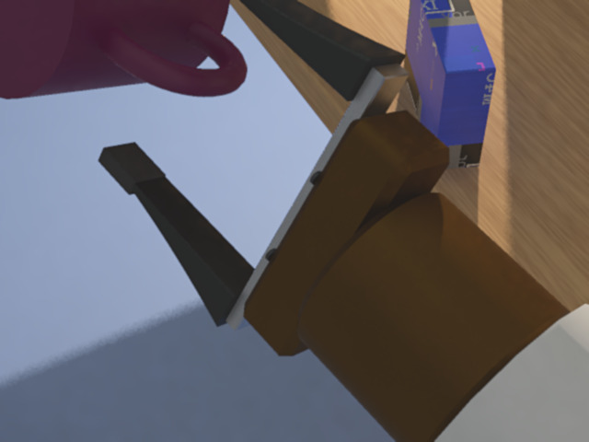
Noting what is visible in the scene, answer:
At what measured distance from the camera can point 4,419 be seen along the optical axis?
1.293 meters

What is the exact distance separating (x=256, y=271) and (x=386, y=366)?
0.076 metres

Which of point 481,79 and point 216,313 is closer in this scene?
point 216,313

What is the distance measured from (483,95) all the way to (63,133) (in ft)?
3.776

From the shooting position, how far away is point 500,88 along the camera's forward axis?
668 mm

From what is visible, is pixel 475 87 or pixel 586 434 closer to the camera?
pixel 586 434

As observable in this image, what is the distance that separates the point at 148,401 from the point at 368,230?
41.17 inches

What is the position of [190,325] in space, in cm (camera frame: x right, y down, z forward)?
(-13.8, 13.8, 138.6)

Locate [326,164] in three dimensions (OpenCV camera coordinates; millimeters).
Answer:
(10, -18, 326)

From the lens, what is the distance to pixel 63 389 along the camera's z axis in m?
1.321

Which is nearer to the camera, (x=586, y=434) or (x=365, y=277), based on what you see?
(x=586, y=434)

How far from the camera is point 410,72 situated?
655 mm

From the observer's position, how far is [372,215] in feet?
1.039

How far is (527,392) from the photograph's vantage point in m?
0.278

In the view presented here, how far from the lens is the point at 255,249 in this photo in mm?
1473

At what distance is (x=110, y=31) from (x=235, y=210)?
3.811ft

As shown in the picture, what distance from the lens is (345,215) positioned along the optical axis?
12.65 inches
